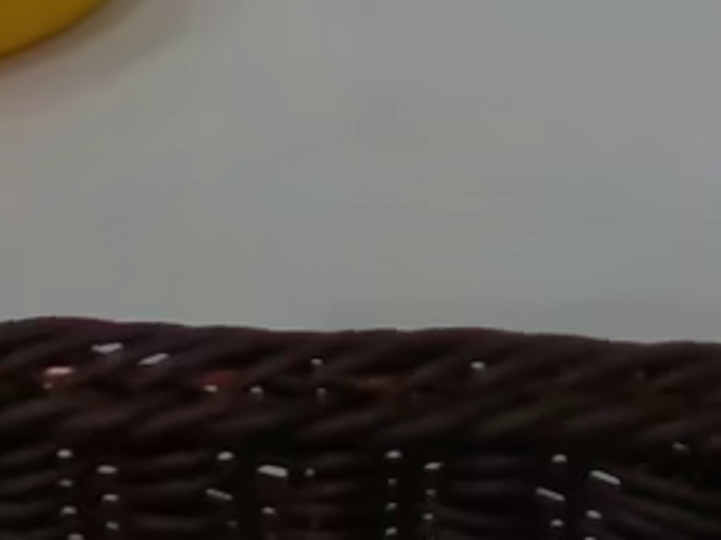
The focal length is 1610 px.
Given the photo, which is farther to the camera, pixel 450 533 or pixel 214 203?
pixel 214 203

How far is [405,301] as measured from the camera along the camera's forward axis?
376 millimetres

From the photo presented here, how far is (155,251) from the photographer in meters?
0.392

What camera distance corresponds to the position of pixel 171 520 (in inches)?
9.93

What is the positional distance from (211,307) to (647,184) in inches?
4.36

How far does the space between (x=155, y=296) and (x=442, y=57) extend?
10.5cm

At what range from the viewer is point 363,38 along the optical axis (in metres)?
0.438

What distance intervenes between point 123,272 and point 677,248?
13.1 cm

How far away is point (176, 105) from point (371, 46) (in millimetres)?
54

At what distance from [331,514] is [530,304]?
135 mm

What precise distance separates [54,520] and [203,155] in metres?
0.172

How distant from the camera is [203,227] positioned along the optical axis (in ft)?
1.301

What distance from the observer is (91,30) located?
0.448 m

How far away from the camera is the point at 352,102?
0.422 metres

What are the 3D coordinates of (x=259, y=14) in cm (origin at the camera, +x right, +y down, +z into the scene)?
(-2.7, -7.0, 44.7)

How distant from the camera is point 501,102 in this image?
16.46 inches

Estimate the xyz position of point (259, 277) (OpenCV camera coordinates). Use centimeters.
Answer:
(-2.4, 0.2, 38.4)

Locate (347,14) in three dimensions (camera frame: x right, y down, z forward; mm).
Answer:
(-4, -70, 445)

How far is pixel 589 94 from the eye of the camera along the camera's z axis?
16.46 inches

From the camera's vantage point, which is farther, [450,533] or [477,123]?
[477,123]
